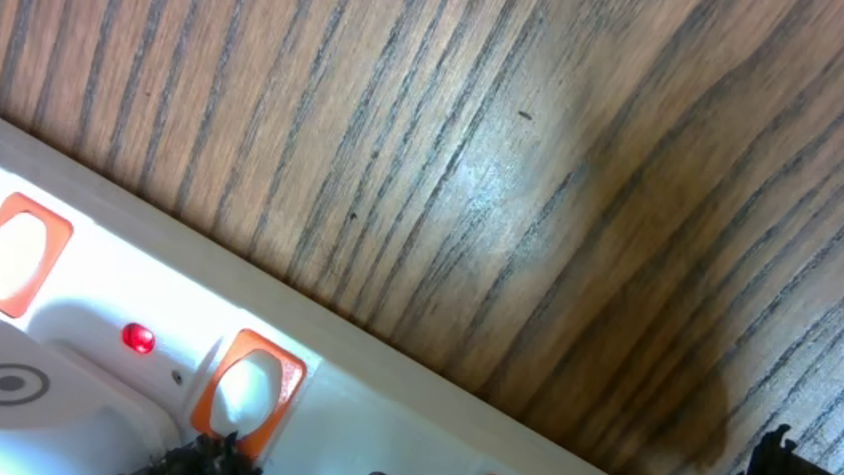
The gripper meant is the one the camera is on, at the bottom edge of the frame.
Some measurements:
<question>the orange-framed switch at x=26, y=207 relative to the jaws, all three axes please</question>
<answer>left: 9.4 centimetres, then up: 4.1 centimetres, then forward: 2.7 centimetres</answer>
